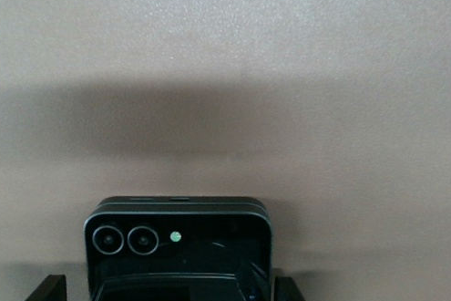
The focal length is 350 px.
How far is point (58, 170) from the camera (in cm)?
14.1
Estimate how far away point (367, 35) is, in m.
0.124
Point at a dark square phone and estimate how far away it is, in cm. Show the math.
Position in the image: (179, 269)
Opposite edges: (88, 281), (270, 281)
Size in pixels = 270 − 88 = 182 px
Actual size ≈ 6.9 cm
Distance = focal length × actual size ÷ size in pixels = 350 × 6.9 ÷ 182 = 13.3 cm
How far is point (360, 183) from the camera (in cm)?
13.8
